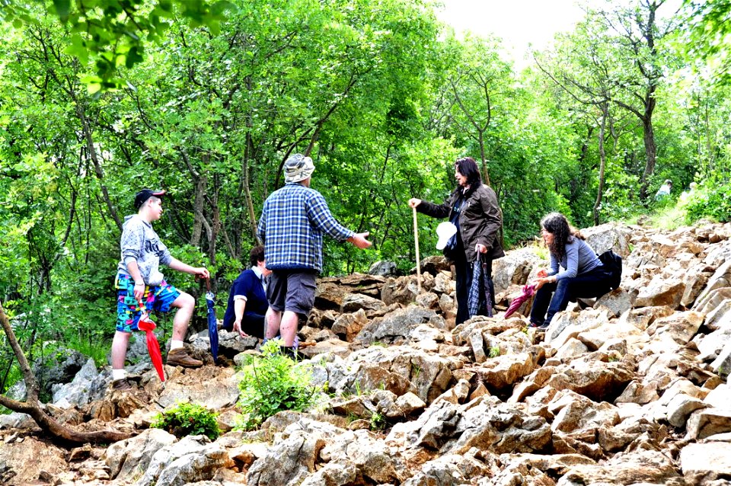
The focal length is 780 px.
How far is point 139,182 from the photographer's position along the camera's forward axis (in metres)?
11.3

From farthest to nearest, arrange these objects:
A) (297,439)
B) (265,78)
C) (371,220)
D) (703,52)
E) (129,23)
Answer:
(371,220), (265,78), (703,52), (297,439), (129,23)

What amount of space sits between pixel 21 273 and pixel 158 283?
122 inches

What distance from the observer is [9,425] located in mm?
6539

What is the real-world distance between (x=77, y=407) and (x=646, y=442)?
17.3 feet

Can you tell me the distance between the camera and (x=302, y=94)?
43.2 feet

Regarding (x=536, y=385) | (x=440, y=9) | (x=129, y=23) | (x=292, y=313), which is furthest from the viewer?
(x=440, y=9)

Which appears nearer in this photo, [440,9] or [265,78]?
[265,78]

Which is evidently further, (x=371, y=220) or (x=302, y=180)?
(x=371, y=220)

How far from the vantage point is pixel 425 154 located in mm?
18312

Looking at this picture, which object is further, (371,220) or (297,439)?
(371,220)

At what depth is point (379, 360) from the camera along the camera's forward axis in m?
6.71

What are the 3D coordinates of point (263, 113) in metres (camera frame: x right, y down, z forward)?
(-1.57, -1.98, 11.98)

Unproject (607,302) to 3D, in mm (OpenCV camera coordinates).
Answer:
(2608, 645, 8422)

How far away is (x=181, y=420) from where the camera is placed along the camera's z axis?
19.3 ft

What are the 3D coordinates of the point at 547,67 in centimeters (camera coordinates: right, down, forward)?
(649, -624, 2777)

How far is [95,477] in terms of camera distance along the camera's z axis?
5.39m

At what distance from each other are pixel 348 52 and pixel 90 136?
4891 mm

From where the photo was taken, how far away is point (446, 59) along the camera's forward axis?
21.3m

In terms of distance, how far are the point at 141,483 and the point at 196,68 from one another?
306 inches

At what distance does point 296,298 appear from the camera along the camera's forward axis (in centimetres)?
736

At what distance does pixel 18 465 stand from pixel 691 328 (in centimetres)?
547

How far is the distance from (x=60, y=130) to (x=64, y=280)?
7.36 feet
